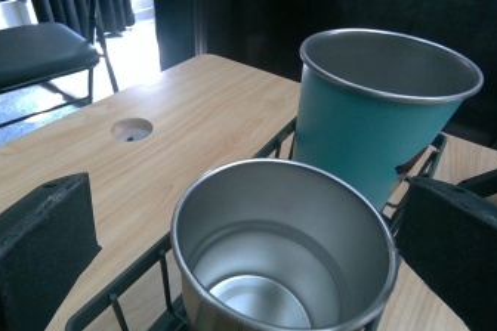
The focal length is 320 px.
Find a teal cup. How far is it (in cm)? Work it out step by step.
Pixel: (377, 121)
Endpoints: (303, 63), (432, 139)
Apparent size = sqrt((432 - 303)**2 + (139 - 63)**2) = 150 px
Real size ~ 7.1 cm
Distance from the camera = focal length * real size / apparent size = 320 * 7.1 / 150 = 15.1 cm
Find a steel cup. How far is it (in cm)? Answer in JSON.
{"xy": [283, 256], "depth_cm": 17.2}
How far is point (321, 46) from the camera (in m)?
0.183
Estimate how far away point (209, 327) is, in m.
0.102
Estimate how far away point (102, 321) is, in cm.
21.5
